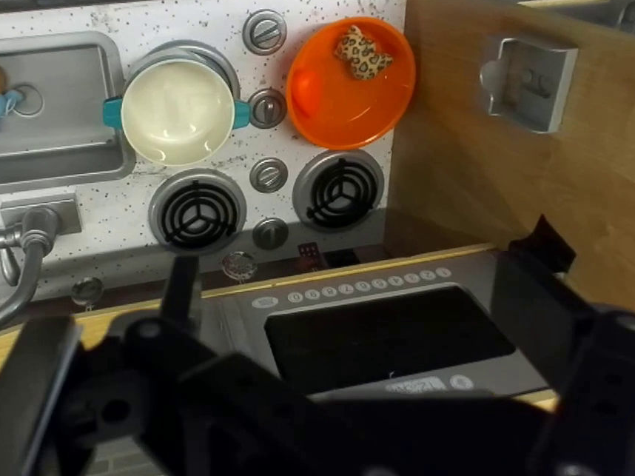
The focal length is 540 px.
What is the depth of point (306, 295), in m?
0.523
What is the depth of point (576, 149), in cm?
45.6
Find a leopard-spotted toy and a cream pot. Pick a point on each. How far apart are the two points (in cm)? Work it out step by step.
Leopard-spotted toy: at (361, 55), depth ~ 65.5 cm
Cream pot: at (177, 114), depth ~ 64.7 cm
Difference across the image ~ 23.2 cm
Depth difference = 65.5 - 64.7 = 0.8 cm
Straight-line distance = sqrt(difference across the image**2 + depth difference**2) = sqrt(23.2**2 + 0.8**2) = 23.2 cm
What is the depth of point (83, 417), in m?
0.099
